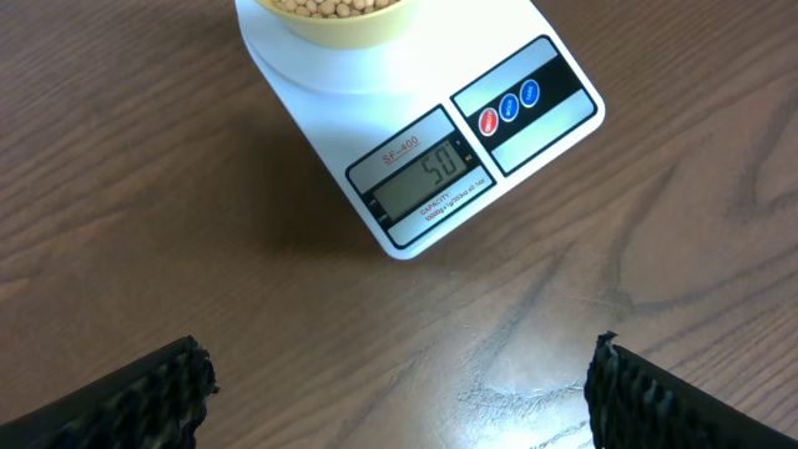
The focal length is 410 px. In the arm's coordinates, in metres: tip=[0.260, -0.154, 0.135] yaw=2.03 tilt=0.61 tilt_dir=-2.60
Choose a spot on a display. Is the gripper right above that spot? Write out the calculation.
Display: pixel (439, 166)
Spot straight below the gripper: (414, 320)
Gap right in the image ≈ 0.014 m
Gap up in the image ≈ 0.087 m
Image right, in the arm's axes = (cos(yaw), sin(yaw)) = (cos(2.03), sin(2.03)) = (-0.443, 0.896)
Image up, in the arm's axes = (-sin(yaw), cos(yaw)) = (-0.896, -0.443)
Move = gap right × image right + gap up × image up = 0.014 × (-0.443, 0.896) + 0.087 × (-0.896, -0.443) = (-0.084, -0.026) m
Goal = tip + move = (0.260, -0.154) + (-0.084, -0.026) = (0.176, -0.180) m
Distance to move = √((-0.084)² + (-0.026)²) = 0.088 m
Lined up (within 0.02 m)? 0.088 ≥ 0.02, so no
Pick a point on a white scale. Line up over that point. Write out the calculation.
White scale: pixel (437, 114)
Spot straight below the gripper: (414, 320)
Gap right in the image ≈ 0.013 m
Gap up in the image ≈ 0.116 m
Image right, in the arm's axes = (cos(yaw), sin(yaw)) = (cos(2.03), sin(2.03)) = (-0.443, 0.896)
Image up, in the arm's axes = (-sin(yaw), cos(yaw)) = (-0.896, -0.443)
Move = gap right × image right + gap up × image up = 0.013 × (-0.443, 0.896) + 0.116 × (-0.896, -0.443) = (-0.110, -0.040) m
Goal = tip + move = (0.260, -0.154) + (-0.110, -0.040) = (0.150, -0.194) m
Distance to move = √((-0.110)² + (-0.040)²) = 0.117 m
Already lined up (within 0.02 m)? 0.117 ≥ 0.02, so no
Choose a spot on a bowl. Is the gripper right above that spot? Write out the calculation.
Bowl: pixel (362, 31)
Spot straight below the gripper: (414, 320)
Gap right in the image ≈ -0.023 m
Gap up in the image ≈ 0.136 m
Image right, in the arm's axes = (cos(yaw), sin(yaw)) = (cos(2.03), sin(2.03)) = (-0.443, 0.896)
Image up, in the arm's axes = (-sin(yaw), cos(yaw)) = (-0.896, -0.443)
Move = gap right × image right + gap up × image up = -0.023 × (-0.443, 0.896) + 0.136 × (-0.896, -0.443) = (-0.112, -0.081) m
Goal = tip + move = (0.260, -0.154) + (-0.112, -0.081) = (0.148, -0.235) m
Distance to move = √((-0.112)² + (-0.081)²) = 0.138 m
Lined up (within 0.02 m)? 0.138 ≥ 0.02, so no
